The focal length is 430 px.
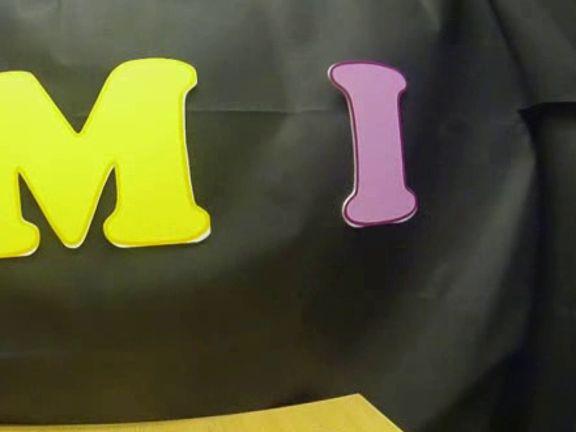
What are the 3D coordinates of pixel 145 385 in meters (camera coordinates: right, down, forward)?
(-0.221, 0.318, 0.602)

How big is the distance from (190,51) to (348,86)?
0.878ft

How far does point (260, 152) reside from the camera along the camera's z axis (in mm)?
636

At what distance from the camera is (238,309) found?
639mm

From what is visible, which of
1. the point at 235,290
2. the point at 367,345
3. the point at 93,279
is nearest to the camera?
the point at 93,279

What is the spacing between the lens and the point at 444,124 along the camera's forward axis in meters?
0.764

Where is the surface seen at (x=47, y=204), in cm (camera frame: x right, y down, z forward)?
(-33.7, -2.7, 52.2)

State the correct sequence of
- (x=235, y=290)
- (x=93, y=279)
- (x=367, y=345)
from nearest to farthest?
(x=93, y=279)
(x=235, y=290)
(x=367, y=345)

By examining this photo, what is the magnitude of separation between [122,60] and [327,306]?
0.560m

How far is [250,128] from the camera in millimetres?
632

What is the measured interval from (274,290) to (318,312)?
0.096 m

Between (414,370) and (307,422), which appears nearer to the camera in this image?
(307,422)

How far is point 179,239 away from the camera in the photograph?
23.26 inches

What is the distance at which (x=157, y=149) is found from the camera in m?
0.581

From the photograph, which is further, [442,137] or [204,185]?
[442,137]

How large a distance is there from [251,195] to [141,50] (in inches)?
12.35

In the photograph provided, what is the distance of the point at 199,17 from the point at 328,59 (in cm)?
23.0

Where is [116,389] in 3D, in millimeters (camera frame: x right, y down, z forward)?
(-266, 324, 584)

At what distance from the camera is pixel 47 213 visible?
0.522 m

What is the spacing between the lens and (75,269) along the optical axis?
1.763ft

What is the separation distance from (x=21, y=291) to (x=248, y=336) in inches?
14.64

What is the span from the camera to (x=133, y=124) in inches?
22.48

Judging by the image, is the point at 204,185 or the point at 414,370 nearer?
the point at 204,185
